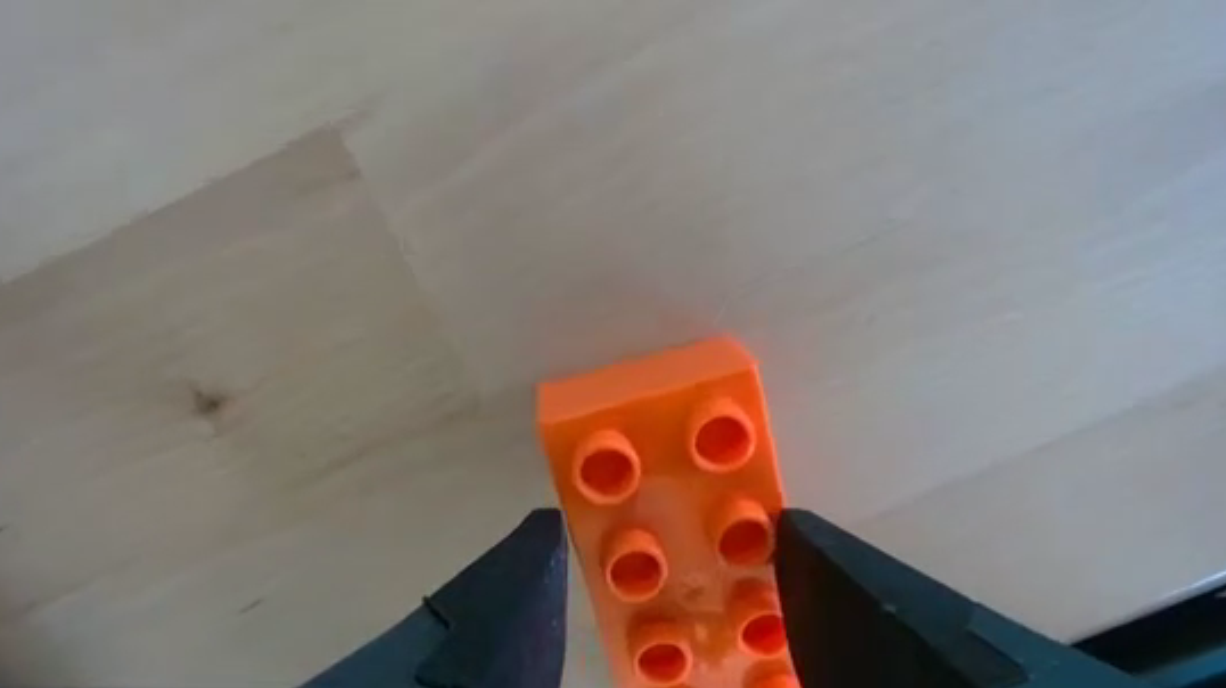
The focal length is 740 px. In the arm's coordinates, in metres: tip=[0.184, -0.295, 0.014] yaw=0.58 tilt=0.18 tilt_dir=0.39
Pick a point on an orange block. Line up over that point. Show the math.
Orange block: pixel (675, 547)
Where the gripper would land: (660, 547)
Error right in the picture ≈ 0.001 m
Error up in the picture ≈ 0.000 m
Picture right, in the arm's axes = (cos(yaw), sin(yaw)) = (cos(0.58), sin(0.58)) = (0.836, 0.548)
Picture up, in the arm's axes = (-sin(yaw), cos(yaw)) = (-0.548, 0.836)
Move = error right * picture right + error up * picture up = 0.001 * (0.836, 0.548) + 0.000 * (-0.548, 0.836) = (0.001, 0.001) m
Target = tip + move = (0.184, -0.295) + (0.001, 0.001) = (0.185, -0.294) m
Length of the move = sqrt(0.001^2 + 0.001^2) = 0.001 m
Lined up before moving (within 0.02 m)? 0.001 < 0.02, so yes
